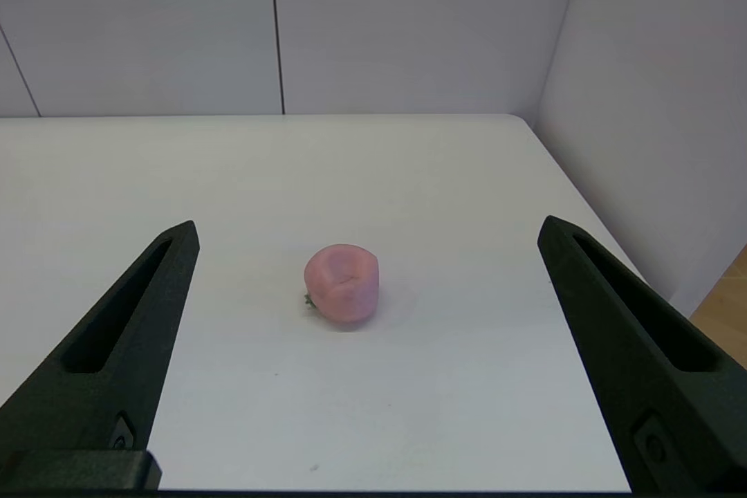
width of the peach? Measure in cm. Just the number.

5.7

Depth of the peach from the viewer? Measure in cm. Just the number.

35.4

